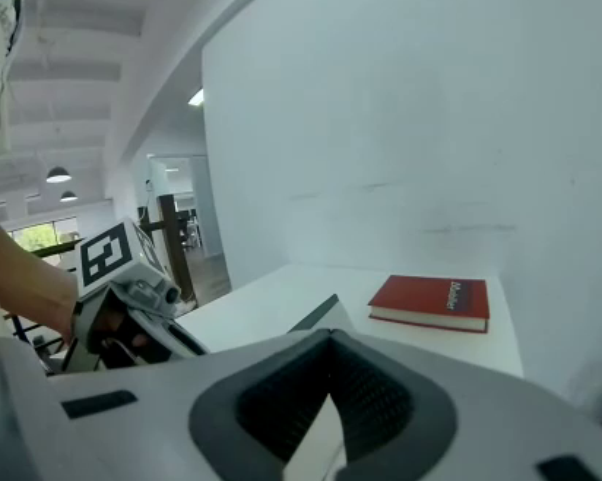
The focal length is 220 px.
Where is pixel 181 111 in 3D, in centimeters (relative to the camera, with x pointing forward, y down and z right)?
(358.8, -235.5, -229.6)

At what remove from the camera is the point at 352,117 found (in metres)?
0.635

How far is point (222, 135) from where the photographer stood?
1.106 metres

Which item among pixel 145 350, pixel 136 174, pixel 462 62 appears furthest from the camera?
pixel 136 174

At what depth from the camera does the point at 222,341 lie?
1.592 ft

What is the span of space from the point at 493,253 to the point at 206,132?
58.40 inches

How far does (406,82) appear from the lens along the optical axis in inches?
19.63

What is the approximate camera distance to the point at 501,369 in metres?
0.227

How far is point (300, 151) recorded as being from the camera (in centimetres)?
80.3

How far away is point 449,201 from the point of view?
1.697ft

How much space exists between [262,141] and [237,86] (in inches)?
14.18

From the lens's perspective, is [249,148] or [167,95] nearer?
[249,148]

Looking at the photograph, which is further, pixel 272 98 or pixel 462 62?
pixel 272 98

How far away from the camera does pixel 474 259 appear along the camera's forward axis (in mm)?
507

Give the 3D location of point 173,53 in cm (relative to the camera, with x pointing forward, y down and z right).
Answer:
(128.7, -141.3, -104.2)

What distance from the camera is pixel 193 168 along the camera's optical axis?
4.728m

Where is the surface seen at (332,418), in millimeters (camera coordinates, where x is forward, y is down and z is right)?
(245, 233, 34)

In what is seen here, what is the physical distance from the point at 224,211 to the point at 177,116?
379.1 centimetres

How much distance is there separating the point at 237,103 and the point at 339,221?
0.792 meters

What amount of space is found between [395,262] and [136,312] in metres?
0.665

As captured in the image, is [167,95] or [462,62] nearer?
[462,62]

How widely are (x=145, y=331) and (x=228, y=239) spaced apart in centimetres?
115.1

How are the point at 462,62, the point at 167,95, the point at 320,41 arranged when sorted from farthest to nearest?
the point at 167,95, the point at 320,41, the point at 462,62
